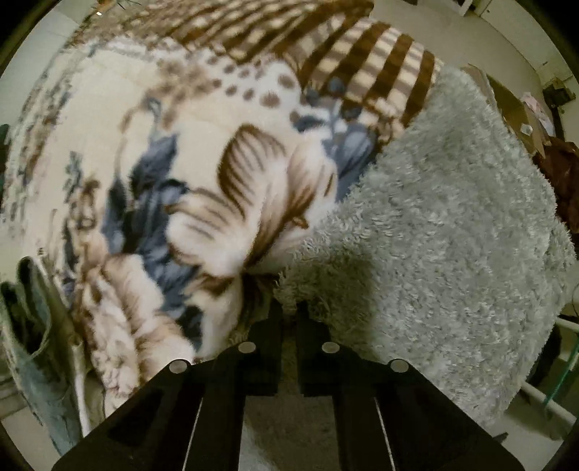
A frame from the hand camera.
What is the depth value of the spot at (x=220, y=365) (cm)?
About 6.4 centimeters.
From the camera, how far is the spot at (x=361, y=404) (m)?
Close to 0.047 meters.
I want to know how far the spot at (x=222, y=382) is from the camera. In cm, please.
About 5.6 centimeters.
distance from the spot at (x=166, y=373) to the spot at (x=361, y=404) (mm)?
I get 63 millimeters.
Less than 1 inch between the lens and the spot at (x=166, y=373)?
no
